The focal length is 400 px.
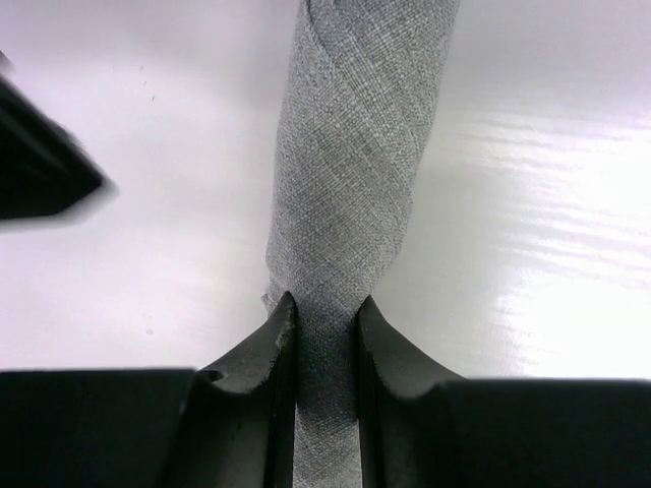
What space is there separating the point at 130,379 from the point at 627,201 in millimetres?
141

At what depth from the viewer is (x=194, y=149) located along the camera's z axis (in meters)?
0.167

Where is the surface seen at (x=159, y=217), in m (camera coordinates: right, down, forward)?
(-0.077, -0.013, 0.177)

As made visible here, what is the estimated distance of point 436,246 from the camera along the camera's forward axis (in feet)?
0.464

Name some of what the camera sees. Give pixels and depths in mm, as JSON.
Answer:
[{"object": "napkin", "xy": [351, 153], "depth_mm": 129}]

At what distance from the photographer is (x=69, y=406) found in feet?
0.108

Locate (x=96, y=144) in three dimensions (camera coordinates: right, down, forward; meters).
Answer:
(-0.109, -0.047, 0.182)

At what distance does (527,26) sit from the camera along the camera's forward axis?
123mm

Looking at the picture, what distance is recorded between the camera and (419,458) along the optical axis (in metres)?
0.058

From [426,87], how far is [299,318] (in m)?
0.086

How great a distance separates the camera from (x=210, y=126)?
16.3cm

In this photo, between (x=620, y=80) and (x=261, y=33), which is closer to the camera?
(x=620, y=80)

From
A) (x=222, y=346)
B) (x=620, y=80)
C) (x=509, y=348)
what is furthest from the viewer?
(x=222, y=346)

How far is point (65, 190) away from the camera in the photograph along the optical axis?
0.076 meters

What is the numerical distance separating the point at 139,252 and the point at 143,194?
0.027 metres

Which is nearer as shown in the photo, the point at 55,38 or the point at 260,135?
the point at 260,135

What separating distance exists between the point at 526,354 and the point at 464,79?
0.096 metres

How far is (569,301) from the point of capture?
0.131 m
